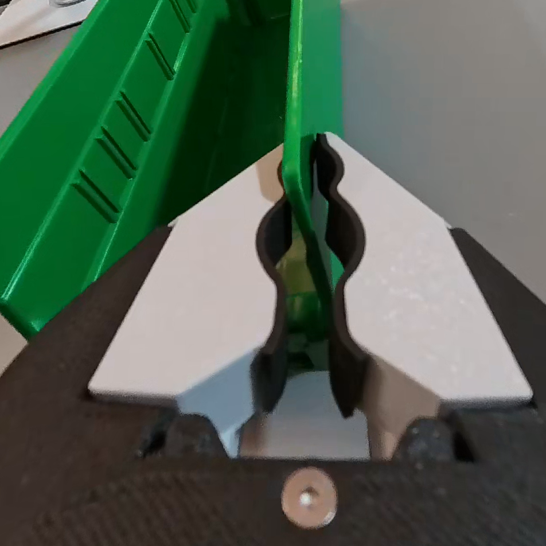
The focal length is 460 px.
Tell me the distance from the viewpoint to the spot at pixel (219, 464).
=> ~2.3 inches
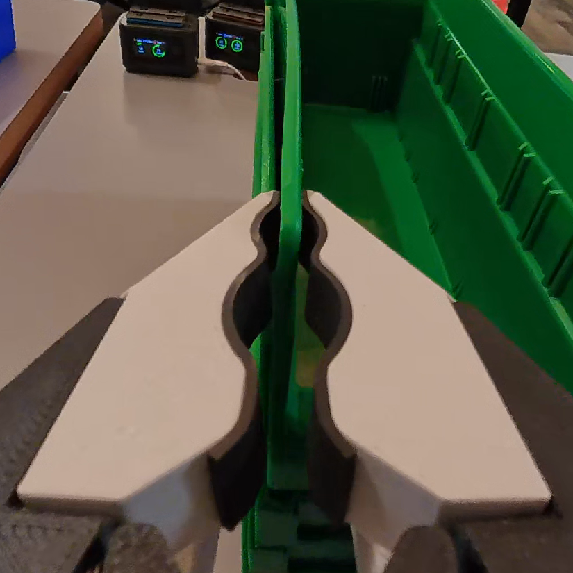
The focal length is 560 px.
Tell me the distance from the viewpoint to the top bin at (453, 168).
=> ~10.2 inches
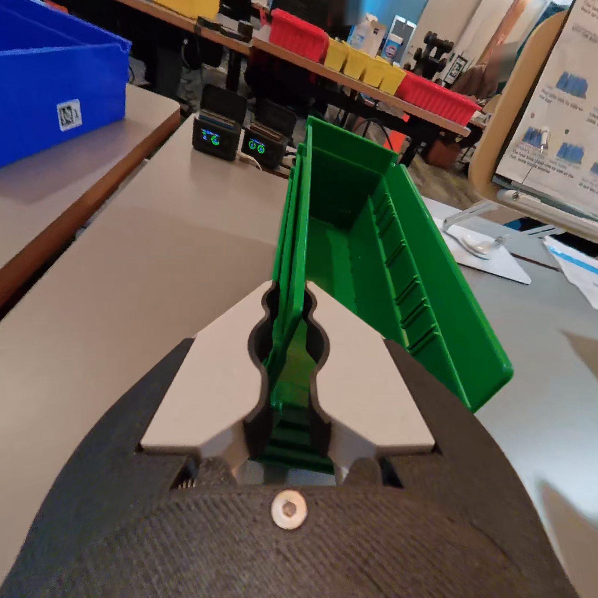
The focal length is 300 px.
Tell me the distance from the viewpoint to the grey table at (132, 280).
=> ~11.3 inches
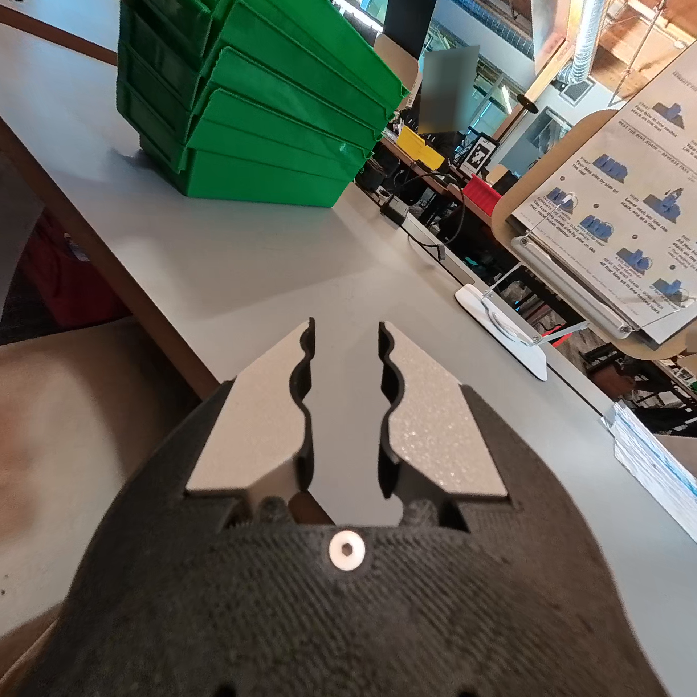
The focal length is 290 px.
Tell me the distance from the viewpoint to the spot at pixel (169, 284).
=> ~8.5 inches
